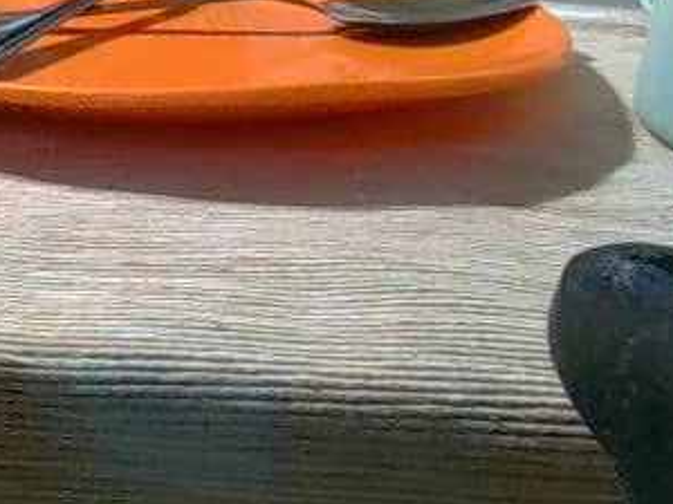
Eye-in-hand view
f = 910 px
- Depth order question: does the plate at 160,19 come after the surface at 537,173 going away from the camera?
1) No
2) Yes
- 2)
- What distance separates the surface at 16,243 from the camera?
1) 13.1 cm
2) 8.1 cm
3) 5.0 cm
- 1)
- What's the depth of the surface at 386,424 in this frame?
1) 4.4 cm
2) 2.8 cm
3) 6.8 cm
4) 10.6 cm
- 4)
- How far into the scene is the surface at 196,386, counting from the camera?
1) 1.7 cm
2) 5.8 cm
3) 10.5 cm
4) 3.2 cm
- 3)
